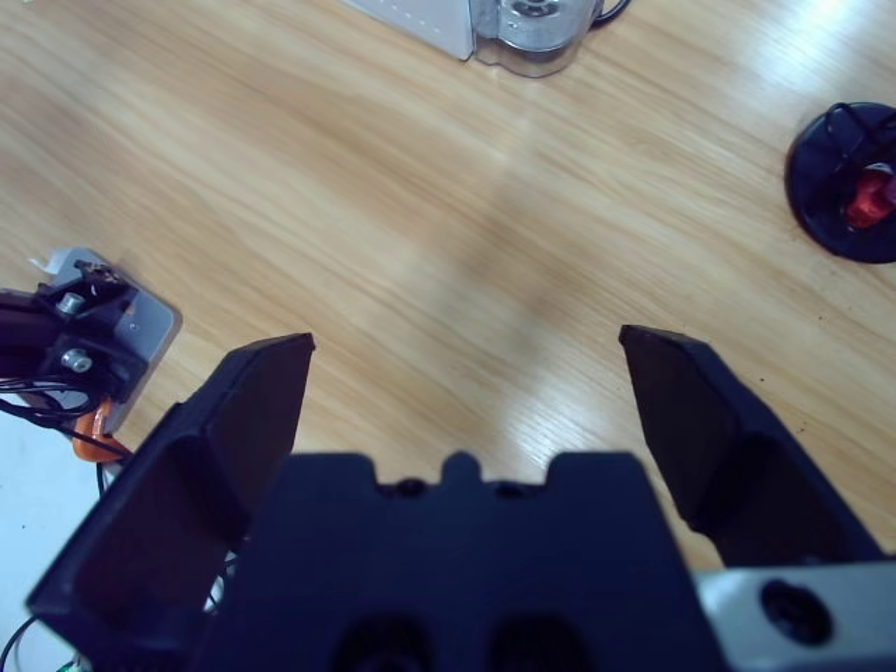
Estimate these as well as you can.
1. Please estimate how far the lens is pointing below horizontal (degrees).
Approximately 81°
